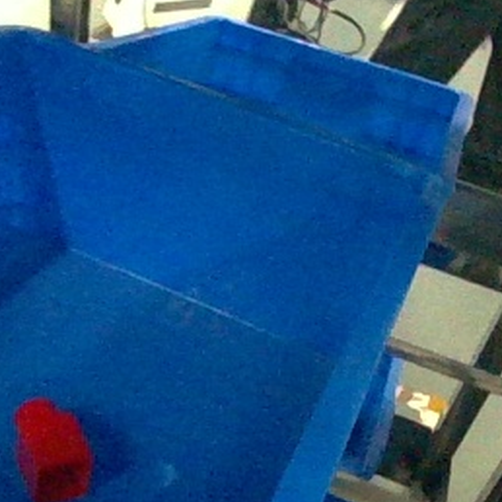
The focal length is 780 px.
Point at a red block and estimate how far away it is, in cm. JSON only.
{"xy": [53, 446], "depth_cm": 42.2}
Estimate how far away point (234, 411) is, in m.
0.520
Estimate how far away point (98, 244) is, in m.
0.619
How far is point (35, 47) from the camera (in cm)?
55.1
